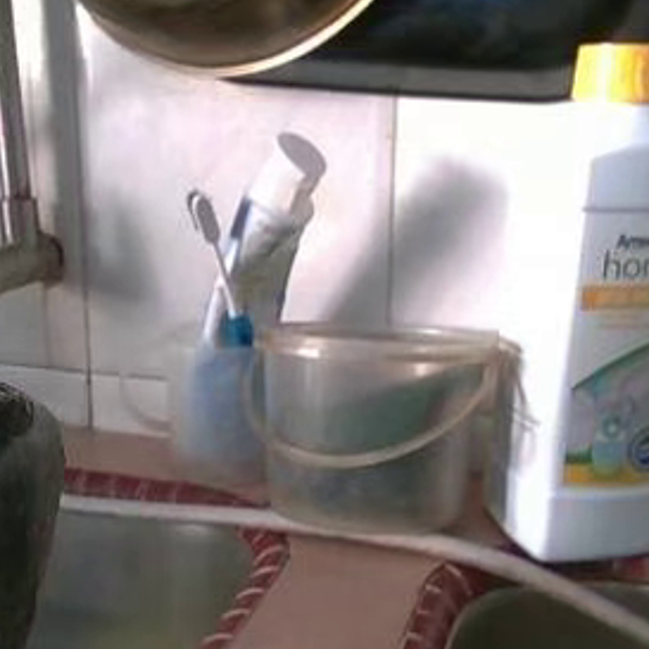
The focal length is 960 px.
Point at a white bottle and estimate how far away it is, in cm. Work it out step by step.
Pixel: (612, 236)
Opposite edges: (564, 560), (639, 45)
Apparent span = √((639 - 564)² + (560 - 45)²) = 520 px
Real span ≈ 22.3 cm
Distance = focal length × real span / apparent span = 960 × 22.3 / 520 = 41.2 cm
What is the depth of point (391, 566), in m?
0.435
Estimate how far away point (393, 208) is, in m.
0.514
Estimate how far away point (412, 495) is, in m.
0.433
